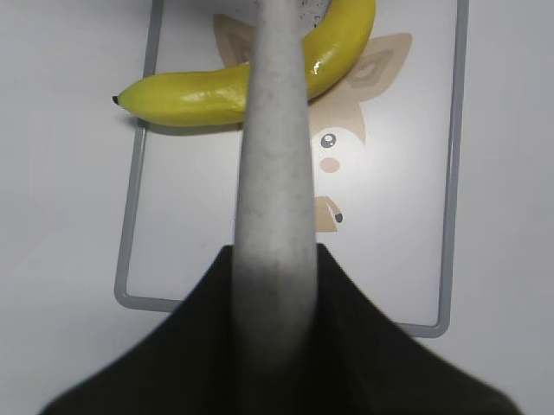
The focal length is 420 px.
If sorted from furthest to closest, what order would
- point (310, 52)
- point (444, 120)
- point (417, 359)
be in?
1. point (444, 120)
2. point (310, 52)
3. point (417, 359)

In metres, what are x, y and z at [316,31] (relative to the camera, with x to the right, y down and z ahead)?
(0.024, -0.103, 0.275)

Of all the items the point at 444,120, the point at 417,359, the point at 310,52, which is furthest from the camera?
the point at 444,120

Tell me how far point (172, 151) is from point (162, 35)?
0.084 metres

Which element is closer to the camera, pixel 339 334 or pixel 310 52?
pixel 339 334

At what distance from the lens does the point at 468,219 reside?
0.288 meters

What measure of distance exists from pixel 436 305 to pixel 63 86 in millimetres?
298

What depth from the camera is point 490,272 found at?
28.5 centimetres

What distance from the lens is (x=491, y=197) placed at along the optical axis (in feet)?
0.950

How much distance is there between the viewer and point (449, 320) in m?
0.282

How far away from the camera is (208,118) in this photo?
10.72 inches

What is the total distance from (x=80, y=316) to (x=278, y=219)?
0.252 m

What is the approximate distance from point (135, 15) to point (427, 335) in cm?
29.9

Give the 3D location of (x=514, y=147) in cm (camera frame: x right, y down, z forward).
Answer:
(16.1, -3.0, 29.2)

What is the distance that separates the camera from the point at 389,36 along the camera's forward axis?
29.9 centimetres

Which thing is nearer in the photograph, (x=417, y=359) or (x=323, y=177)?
(x=417, y=359)

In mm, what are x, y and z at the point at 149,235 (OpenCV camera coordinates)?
(-88, 30, 289)

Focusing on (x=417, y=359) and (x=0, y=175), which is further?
(x=0, y=175)

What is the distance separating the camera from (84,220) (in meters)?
0.295

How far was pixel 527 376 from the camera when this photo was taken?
27.9 cm

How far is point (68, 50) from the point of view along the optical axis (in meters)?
0.307

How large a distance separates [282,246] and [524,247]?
0.257m
